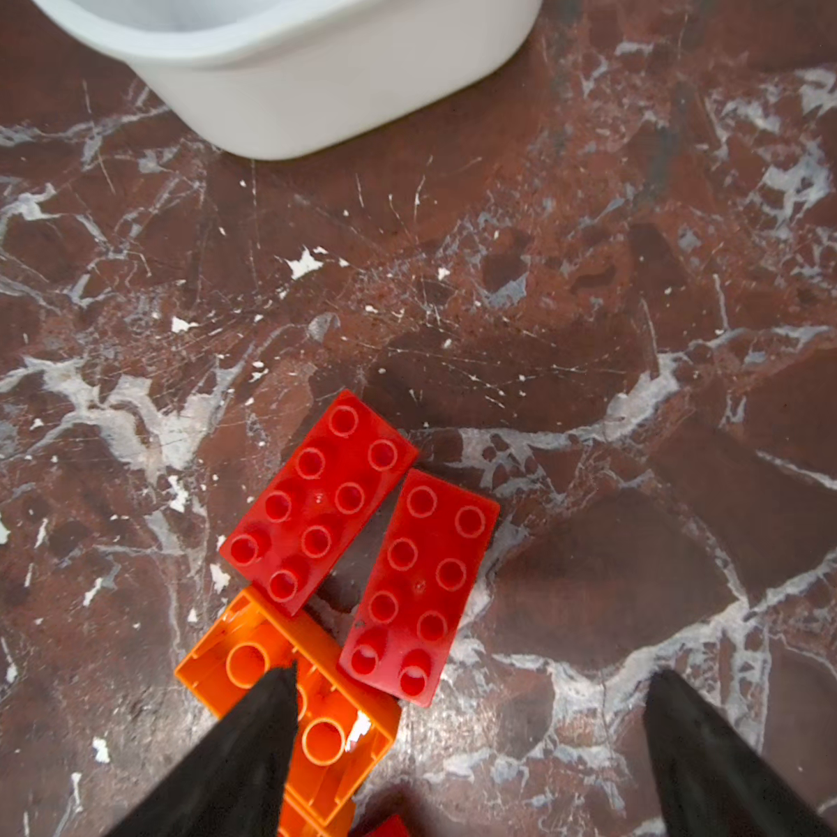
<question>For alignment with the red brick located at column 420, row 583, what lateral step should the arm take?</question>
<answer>Left by 0.5 inches.</answer>
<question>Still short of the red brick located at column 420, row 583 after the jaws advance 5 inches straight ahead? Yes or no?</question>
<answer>No.</answer>
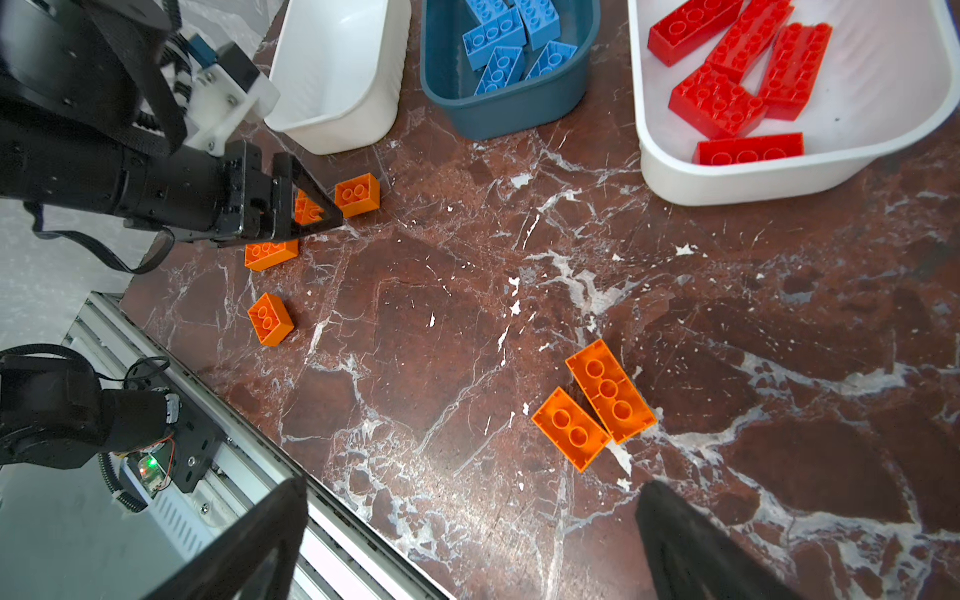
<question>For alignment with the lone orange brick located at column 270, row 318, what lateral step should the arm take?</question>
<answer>Left by 8.5 inches.</answer>
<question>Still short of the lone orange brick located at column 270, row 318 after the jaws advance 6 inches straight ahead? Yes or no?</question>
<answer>Yes.</answer>
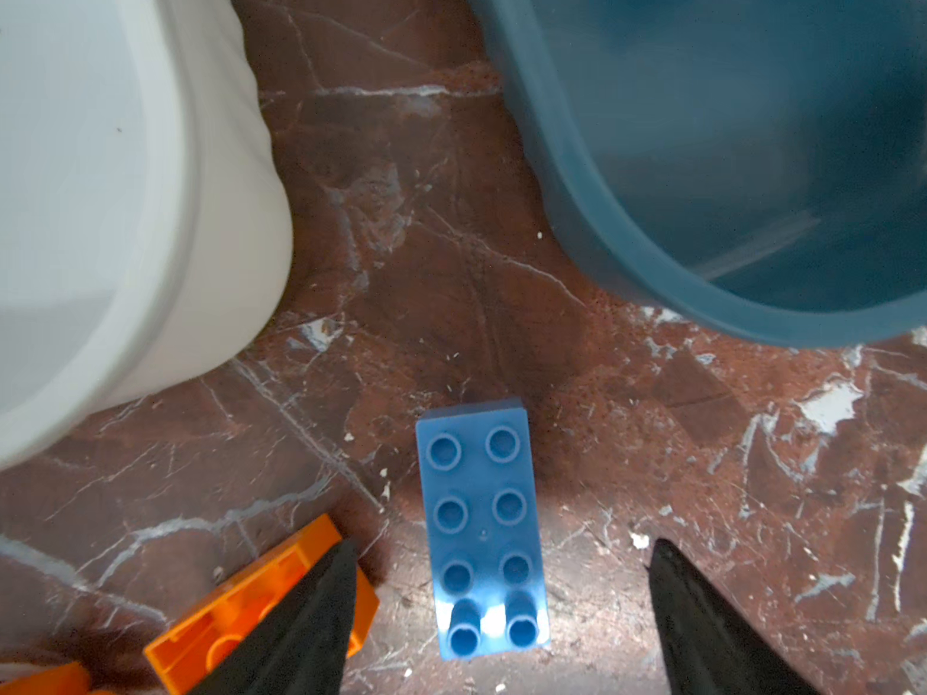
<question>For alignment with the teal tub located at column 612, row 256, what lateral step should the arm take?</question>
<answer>Right by 0.8 inches.</answer>
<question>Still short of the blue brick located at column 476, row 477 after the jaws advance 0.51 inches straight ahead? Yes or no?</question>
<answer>Yes.</answer>
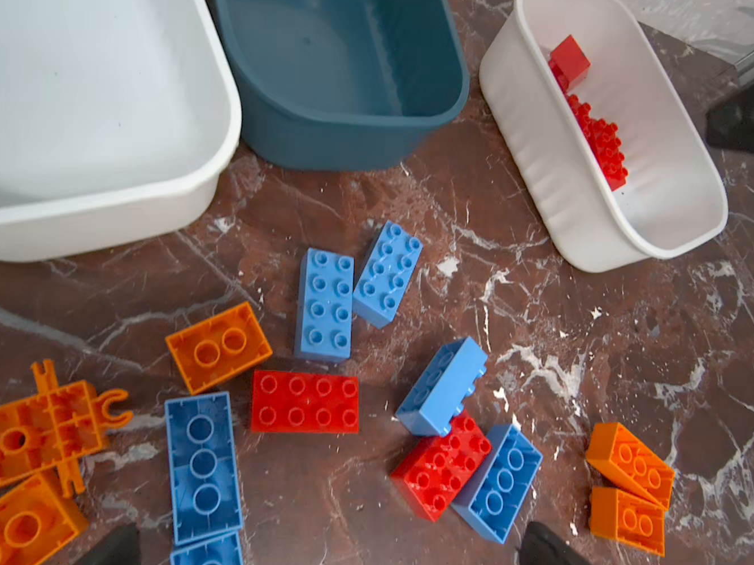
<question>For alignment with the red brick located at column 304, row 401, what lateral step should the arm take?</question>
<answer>Left by 0.5 inches.</answer>
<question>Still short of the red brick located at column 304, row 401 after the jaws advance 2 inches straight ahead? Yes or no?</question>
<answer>Yes.</answer>
